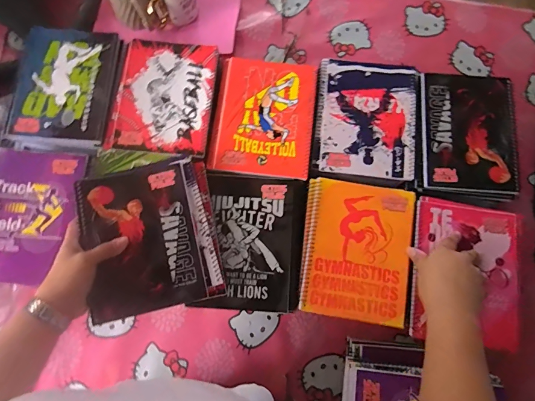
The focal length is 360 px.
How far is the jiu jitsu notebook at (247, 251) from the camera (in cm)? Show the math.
Opposite edges: (257, 177), (245, 311)
Physical span: about 20.1 cm
Span in pixels = sqrt((257 - 245)^2 + (311 - 177)^2) = 135 px
Depth = focal length * physical span / span in pixels = 360 * 20.1 / 135 = 53.6 cm
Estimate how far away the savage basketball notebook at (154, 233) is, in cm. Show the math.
Opposite edges: (134, 167), (158, 310)
Physical span: about 20.4 cm
Span in pixels = sqrt((158 - 134)^2 + (310 - 167)^2) = 145 px
Depth = focal length * physical span / span in pixels = 360 * 20.4 / 145 = 50.6 cm
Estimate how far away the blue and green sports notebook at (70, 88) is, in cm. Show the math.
Opposite edges: (74, 30), (54, 144)
Physical span: about 19.3 cm
Span in pixels = sqrt((74 - 54)^2 + (144 - 30)^2) = 116 px
Depth = focal length * physical span / span in pixels = 360 * 19.3 / 116 = 59.9 cm
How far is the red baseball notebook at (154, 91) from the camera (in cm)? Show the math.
Opposite edges: (167, 43), (154, 151)
Physical span: about 17.9 cm
Span in pixels = sqrt((167 - 154)^2 + (151 - 43)^2) = 109 px
Depth = focal length * physical span / span in pixels = 360 * 17.9 / 109 = 59.1 cm
